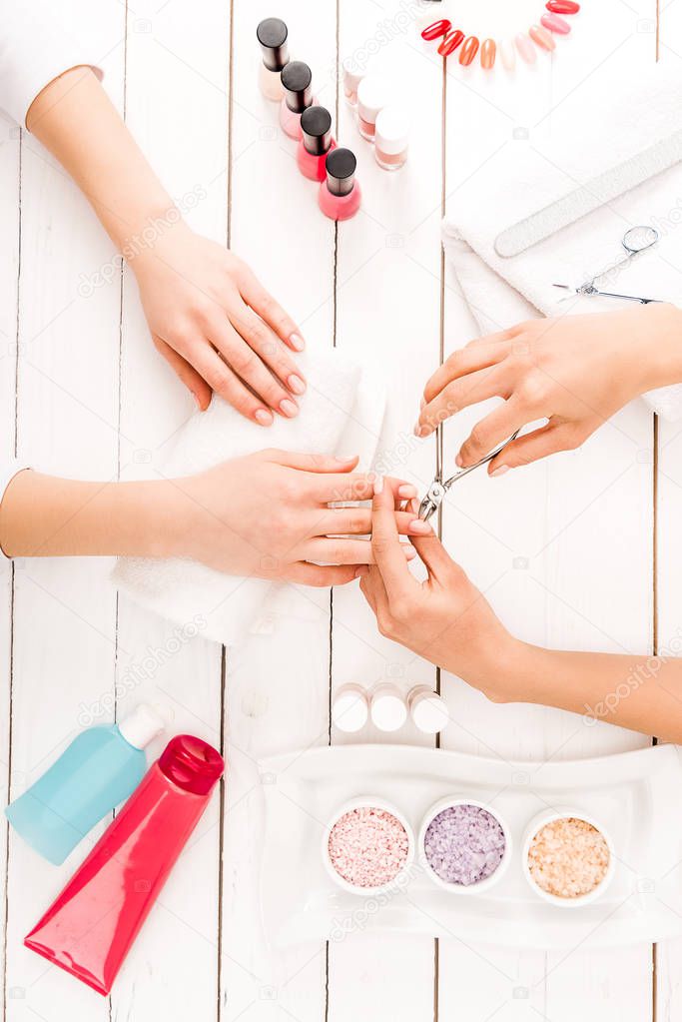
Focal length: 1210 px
Q1. What distance is the red plastic tube from the camera at?
A1. 35.6 inches

Q2. what depth is the manicure tool at (631, 251) at
A2. 34.1 inches

Q3. From this vantage point, how far off is the folded white towel at (233, 436)?
A3. 33.0 inches

Q4. How far is it from the small round white container at (481, 883) over to the peach nail polish bottle at (272, 56)?
A4. 23.9 inches

